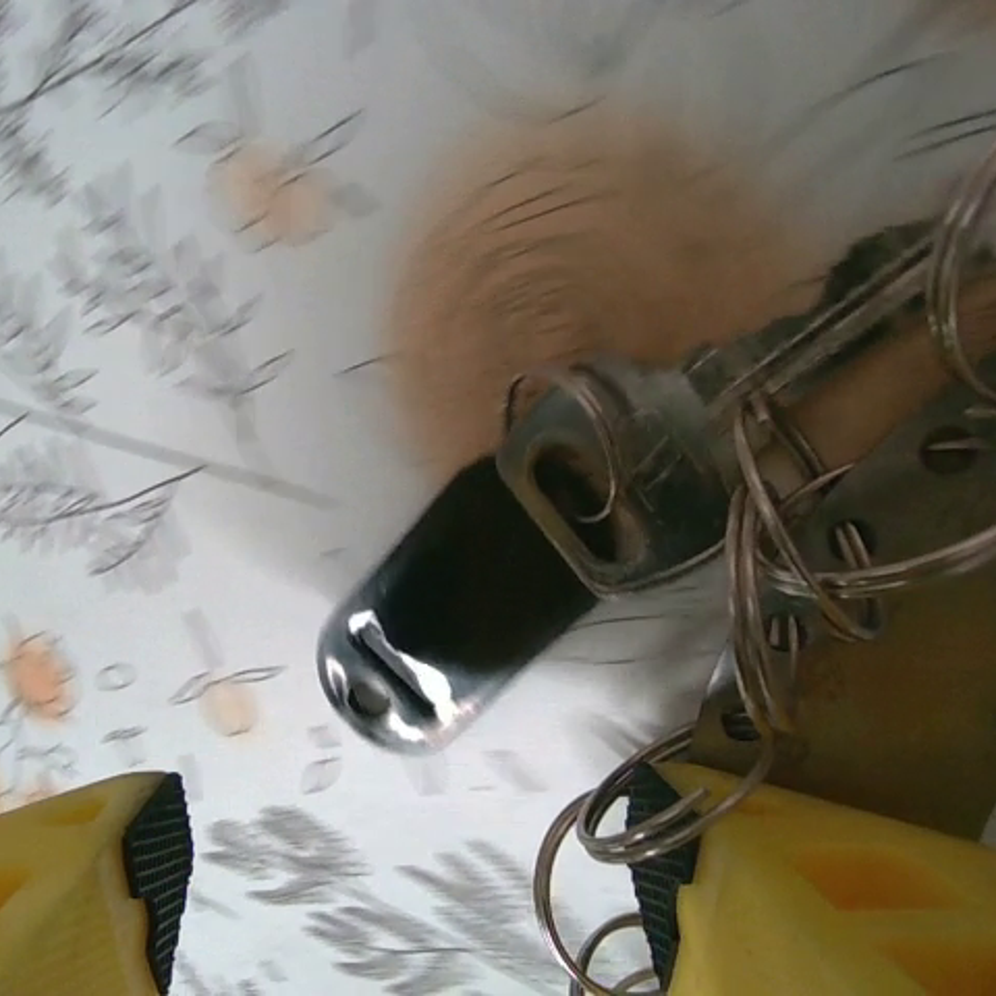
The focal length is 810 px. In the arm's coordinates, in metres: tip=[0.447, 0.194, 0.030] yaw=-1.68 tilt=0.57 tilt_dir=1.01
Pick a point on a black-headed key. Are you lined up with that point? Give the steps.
Black-headed key: at (447, 602)
Spot straight below the gripper: (469, 744)
Offset right in the image ~ -0.002 m
Offset up in the image ~ 0.019 m
Image right, in the arm's axes = (cos(yaw), sin(yaw)) = (cos(-1.68), sin(-1.68)) = (-0.109, -0.994)
Image up, in the arm's axes = (-sin(yaw), cos(yaw)) = (0.994, -0.109)
Move = offset right * image right + offset up * image up = -0.002 * (-0.109, -0.994) + 0.019 * (0.994, -0.109) = (0.019, 0.000) m
Target = tip + move = (0.447, 0.194) + (0.019, 0.000) = (0.466, 0.194) m
Length of the move = sqrt(0.019**2 + 0.000**2) = 0.019 m
Lined up (within 0.02 m)? 0.019 < 0.02, so yes
